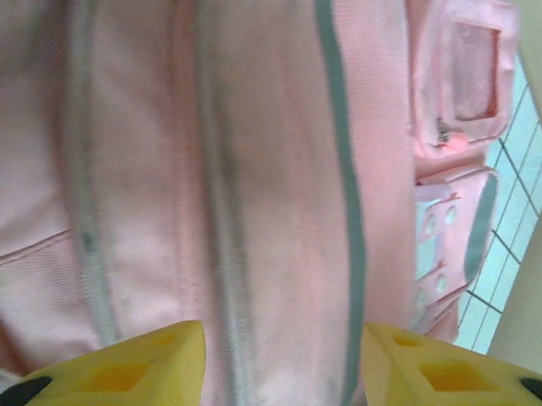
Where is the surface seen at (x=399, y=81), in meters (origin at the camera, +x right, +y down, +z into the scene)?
(0.070, -0.066, 0.198)

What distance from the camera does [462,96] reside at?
0.861 ft

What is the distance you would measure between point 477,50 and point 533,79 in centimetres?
34.3

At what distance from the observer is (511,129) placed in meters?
0.50

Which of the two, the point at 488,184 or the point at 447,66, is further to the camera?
the point at 488,184

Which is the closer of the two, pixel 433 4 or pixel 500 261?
pixel 433 4

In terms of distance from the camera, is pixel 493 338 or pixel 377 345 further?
pixel 493 338

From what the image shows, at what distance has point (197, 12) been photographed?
0.443ft

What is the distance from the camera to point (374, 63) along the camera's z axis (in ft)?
0.59

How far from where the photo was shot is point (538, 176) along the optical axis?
2.084 feet

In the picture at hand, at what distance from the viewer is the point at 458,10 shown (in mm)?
241

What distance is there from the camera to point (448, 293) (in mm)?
309

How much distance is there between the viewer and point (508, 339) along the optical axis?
692 mm

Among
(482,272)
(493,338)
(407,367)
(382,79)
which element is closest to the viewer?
(407,367)

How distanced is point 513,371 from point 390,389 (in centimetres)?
2.2

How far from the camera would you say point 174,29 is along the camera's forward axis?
0.14 meters

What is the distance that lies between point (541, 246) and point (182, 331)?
0.84m

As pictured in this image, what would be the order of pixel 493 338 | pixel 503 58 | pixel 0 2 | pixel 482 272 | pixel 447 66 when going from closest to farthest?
pixel 0 2
pixel 447 66
pixel 503 58
pixel 482 272
pixel 493 338

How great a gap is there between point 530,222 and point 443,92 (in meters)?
0.57

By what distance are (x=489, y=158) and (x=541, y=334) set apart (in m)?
0.42

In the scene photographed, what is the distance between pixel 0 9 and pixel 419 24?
0.20 meters

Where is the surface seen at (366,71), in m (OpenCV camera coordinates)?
(0.047, -0.065, 0.178)

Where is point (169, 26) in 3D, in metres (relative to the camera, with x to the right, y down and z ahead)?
(-0.039, -0.067, 0.138)
